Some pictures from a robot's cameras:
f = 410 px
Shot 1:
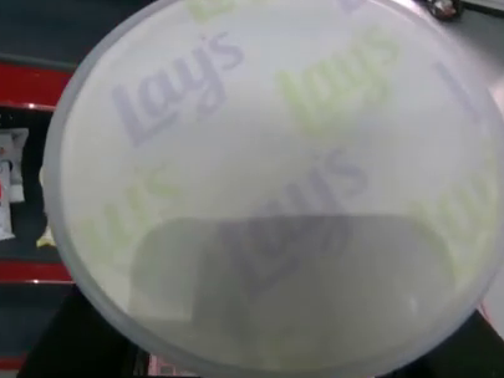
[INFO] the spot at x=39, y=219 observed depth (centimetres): 71
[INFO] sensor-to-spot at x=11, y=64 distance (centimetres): 37
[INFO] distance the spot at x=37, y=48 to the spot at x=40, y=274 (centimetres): 44
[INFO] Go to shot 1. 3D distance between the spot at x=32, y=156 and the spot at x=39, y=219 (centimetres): 15
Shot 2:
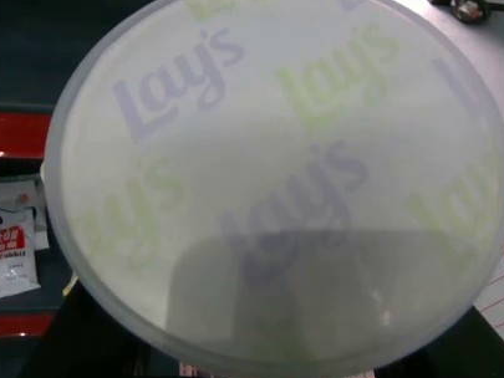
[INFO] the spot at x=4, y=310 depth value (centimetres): 62
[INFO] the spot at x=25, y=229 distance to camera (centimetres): 67
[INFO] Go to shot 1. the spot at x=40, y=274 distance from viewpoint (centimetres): 68
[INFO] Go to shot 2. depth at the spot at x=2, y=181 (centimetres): 71
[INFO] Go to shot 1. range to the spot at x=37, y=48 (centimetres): 39
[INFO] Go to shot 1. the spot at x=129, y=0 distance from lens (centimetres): 50
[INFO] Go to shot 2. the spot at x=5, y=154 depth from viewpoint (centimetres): 34
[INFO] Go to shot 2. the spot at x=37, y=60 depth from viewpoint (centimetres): 40
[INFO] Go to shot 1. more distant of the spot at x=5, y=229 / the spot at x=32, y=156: spot at x=32, y=156
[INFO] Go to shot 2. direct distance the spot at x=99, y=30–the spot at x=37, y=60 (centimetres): 9
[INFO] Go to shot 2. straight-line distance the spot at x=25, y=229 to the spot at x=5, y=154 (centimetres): 38
